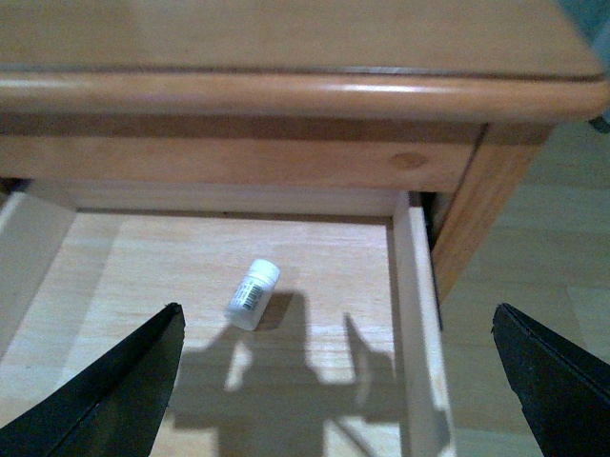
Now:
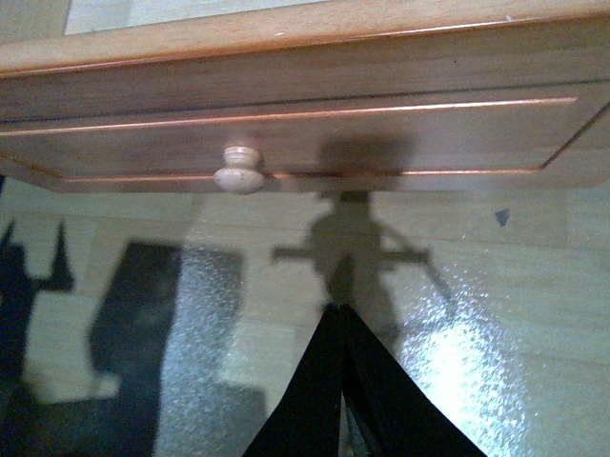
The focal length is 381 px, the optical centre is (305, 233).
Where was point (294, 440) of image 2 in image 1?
on the gripper
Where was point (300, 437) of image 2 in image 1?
on the gripper
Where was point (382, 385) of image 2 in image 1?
on the gripper
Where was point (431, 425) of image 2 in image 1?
on the gripper
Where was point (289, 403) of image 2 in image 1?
on the gripper
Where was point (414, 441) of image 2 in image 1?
on the gripper
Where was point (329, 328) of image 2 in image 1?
on the gripper
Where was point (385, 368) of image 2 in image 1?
on the gripper
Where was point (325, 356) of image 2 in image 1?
on the gripper
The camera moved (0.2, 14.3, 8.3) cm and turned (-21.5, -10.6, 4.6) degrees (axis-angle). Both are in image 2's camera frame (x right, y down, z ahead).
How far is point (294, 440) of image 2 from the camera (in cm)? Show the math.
Same point in image 1: it moves with the camera, so can't triangulate
Depth by eye ≈ 5.7 cm
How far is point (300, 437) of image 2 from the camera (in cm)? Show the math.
Same point in image 1: it moves with the camera, so can't triangulate
Depth by eye ≈ 5.8 cm
